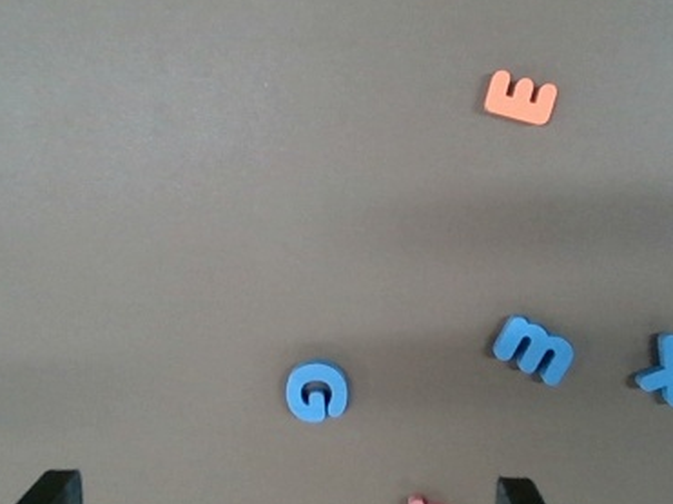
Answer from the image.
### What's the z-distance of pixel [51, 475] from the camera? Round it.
About 14 cm

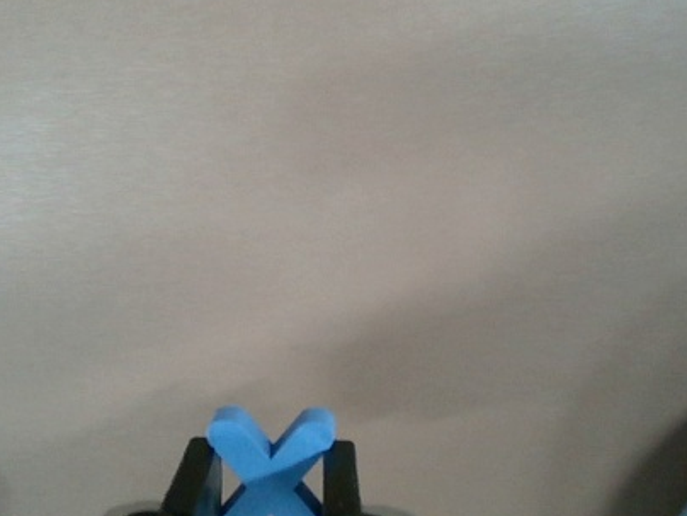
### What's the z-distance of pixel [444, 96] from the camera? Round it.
About 19 cm

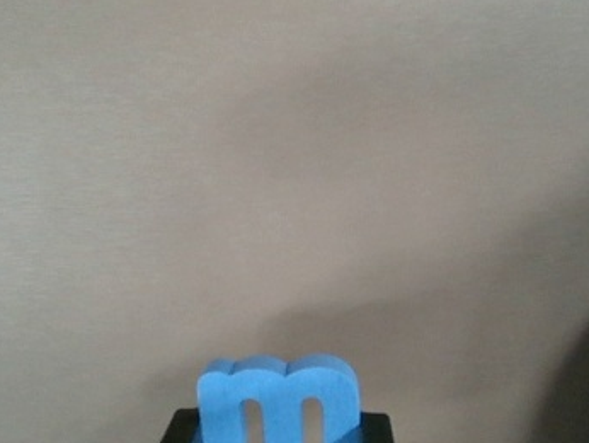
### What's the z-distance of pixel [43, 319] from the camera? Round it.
About 19 cm

